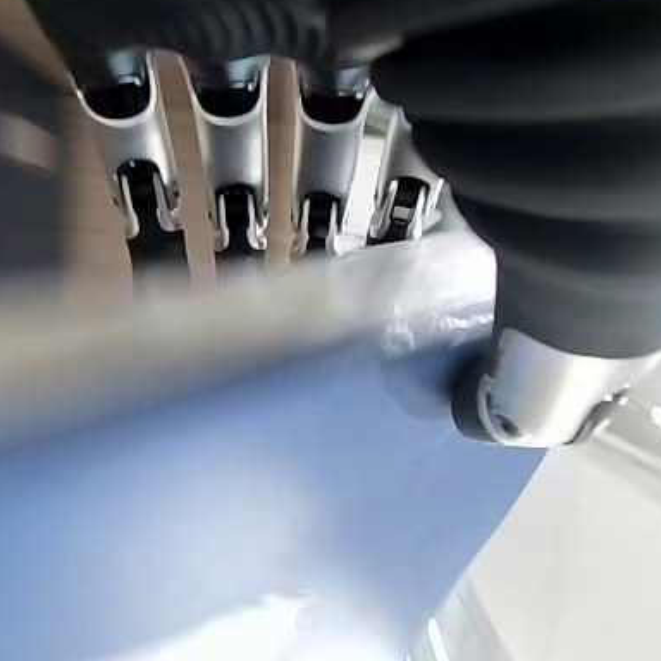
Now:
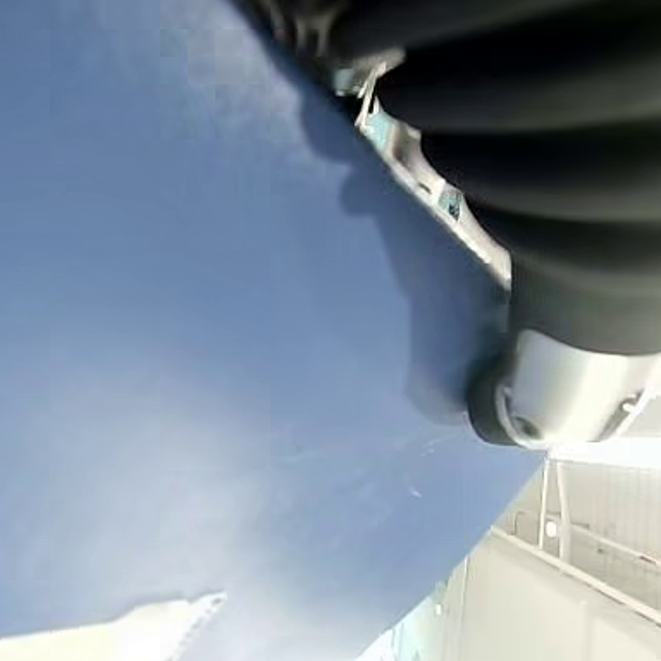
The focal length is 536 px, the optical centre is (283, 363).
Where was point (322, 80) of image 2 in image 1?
on the gripper
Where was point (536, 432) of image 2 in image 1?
on the gripper
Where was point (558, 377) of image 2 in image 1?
on the gripper
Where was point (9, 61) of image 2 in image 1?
out of view
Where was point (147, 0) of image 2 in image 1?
out of view
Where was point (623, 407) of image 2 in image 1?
on the gripper
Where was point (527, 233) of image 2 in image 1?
on the gripper
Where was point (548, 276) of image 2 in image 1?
on the gripper
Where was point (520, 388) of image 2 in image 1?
on the gripper
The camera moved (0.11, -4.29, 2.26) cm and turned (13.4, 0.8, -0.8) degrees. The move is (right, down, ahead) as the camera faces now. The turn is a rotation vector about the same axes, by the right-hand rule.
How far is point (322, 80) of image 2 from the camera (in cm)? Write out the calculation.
In image 1: it moves with the camera, so can't triangulate
Estimated depth: about 6.8 cm
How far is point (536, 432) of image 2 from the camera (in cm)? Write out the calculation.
In image 1: it moves with the camera, so can't triangulate
Estimated depth: about 9.5 cm
